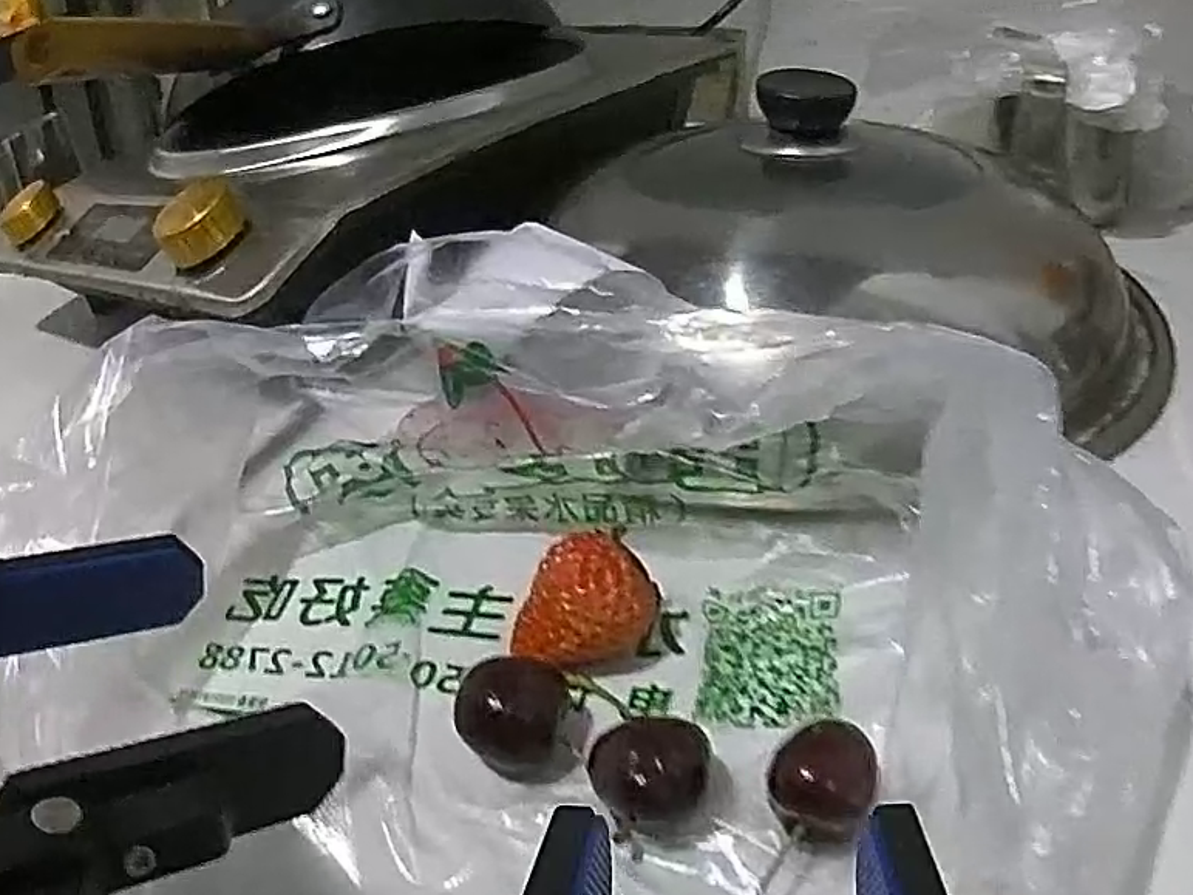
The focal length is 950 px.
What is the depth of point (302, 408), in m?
0.290
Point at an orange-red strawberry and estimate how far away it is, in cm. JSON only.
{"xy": [594, 598], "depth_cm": 24.0}
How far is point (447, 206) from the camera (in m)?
0.398
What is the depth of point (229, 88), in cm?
46.3
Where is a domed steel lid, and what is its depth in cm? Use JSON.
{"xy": [801, 209], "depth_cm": 34.6}
